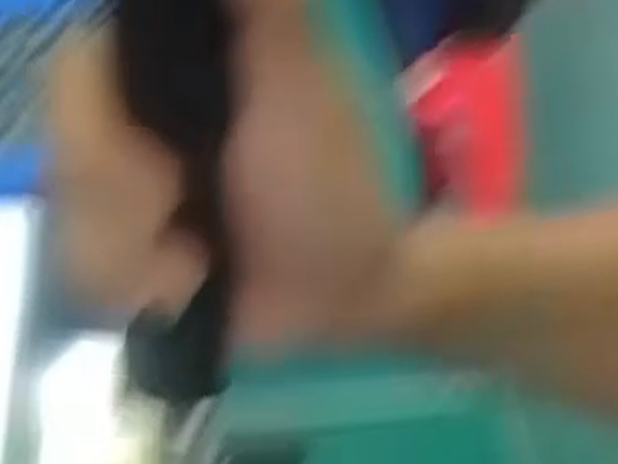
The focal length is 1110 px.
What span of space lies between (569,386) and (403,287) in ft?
0.356

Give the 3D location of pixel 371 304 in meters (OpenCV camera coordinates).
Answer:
(0.018, 0.021, 0.323)

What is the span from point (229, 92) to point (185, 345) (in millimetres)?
80

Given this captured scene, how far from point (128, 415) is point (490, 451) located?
0.581 feet

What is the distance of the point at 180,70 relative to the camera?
251 mm

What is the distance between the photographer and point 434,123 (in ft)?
4.656

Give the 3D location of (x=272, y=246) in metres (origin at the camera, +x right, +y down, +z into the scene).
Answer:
(-0.010, 0.004, 0.294)

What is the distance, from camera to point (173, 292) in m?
0.289

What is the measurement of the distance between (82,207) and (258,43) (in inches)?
2.59

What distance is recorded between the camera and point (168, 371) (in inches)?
12.22

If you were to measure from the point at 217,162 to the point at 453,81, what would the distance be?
1.174 meters

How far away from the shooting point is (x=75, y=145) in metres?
0.268

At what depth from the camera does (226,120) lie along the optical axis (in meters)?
0.264

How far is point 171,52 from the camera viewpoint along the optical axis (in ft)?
0.810

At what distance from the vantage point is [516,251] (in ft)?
1.206

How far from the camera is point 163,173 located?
10.54 inches

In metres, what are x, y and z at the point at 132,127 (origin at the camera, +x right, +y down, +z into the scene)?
(-0.041, -0.025, 0.259)

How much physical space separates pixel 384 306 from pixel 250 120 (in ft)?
0.283
